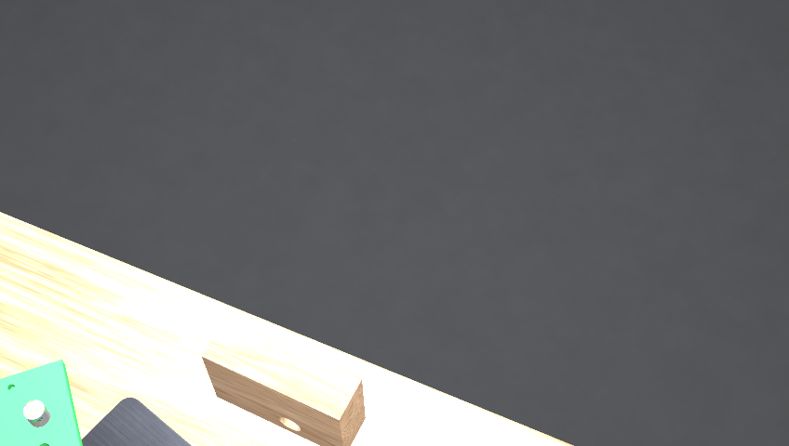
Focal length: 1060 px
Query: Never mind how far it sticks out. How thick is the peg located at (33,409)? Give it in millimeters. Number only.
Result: 17
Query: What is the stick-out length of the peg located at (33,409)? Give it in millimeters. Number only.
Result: 16
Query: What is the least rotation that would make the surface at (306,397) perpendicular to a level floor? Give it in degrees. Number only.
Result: 90
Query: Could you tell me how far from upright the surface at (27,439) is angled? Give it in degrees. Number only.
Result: 90
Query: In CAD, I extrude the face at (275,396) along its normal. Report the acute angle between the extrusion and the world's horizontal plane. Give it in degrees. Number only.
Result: 0
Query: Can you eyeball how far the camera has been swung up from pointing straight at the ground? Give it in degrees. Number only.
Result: 32
